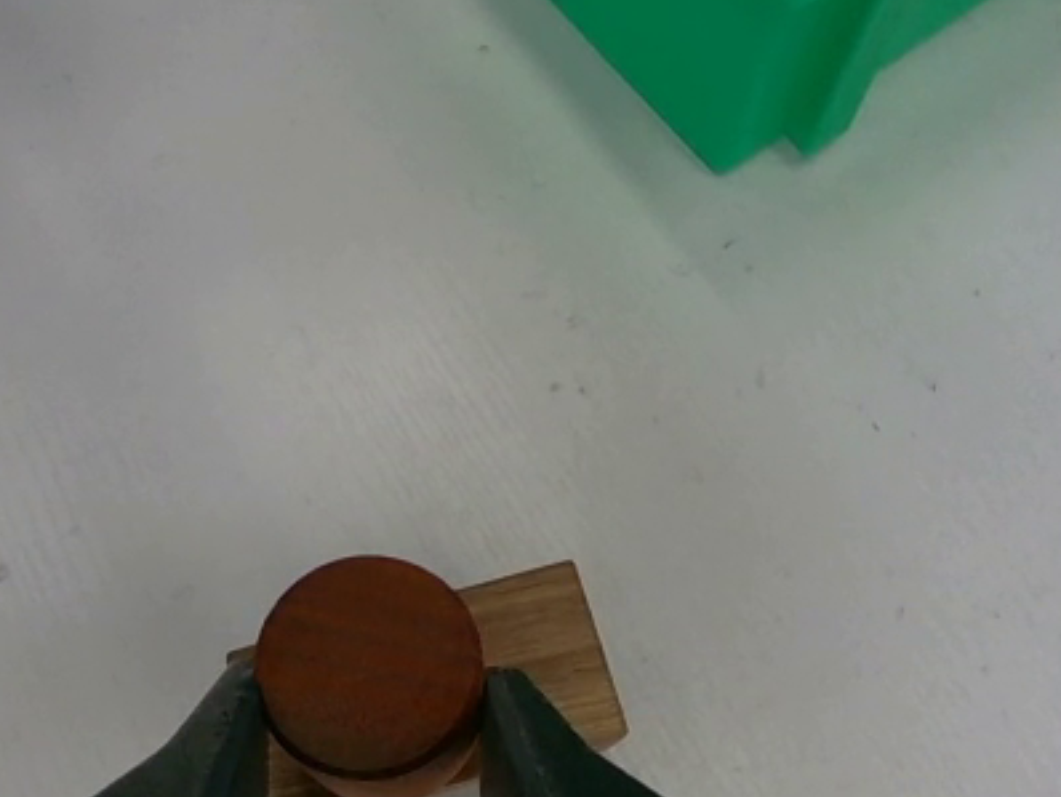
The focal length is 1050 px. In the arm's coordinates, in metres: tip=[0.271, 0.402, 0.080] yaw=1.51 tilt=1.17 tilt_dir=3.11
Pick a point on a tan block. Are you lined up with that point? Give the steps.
Tan block: at (555, 649)
Spot straight below the gripper: (382, 665)
Gap right in the picture ~ 0.028 m
Gap up in the picture ~ 0.009 m
Picture right, in the arm's axes = (cos(yaw), sin(yaw)) = (cos(1.51), sin(1.51)) = (0.061, 0.998)
Picture up, in the arm's axes = (-sin(yaw), cos(yaw)) = (-0.998, 0.061)
Move = gap right * picture right + gap up * picture up = 0.028 * (0.061, 0.998) + 0.009 * (-0.998, 0.061) = (-0.007, 0.028) m
New position = tip + move = (0.271, 0.402) + (-0.007, 0.028) = (0.264, 0.430) m
Length of the move = sqrt((-0.007)**2 + 0.028**2) = 0.029 m
Lined up (within 0.02 m)? 0.029 >= 0.02, so no
